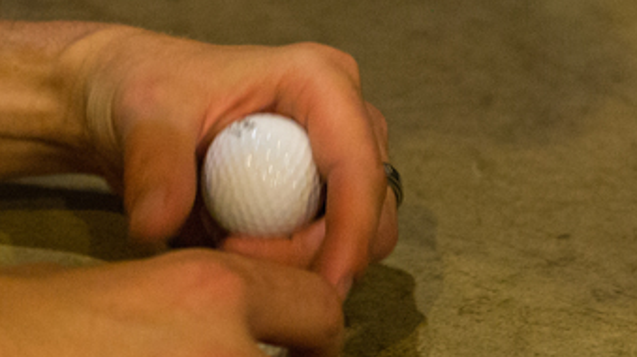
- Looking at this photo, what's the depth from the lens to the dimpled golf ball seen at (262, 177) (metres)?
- 0.586 m
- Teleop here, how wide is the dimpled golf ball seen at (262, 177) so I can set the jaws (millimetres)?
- 43 mm
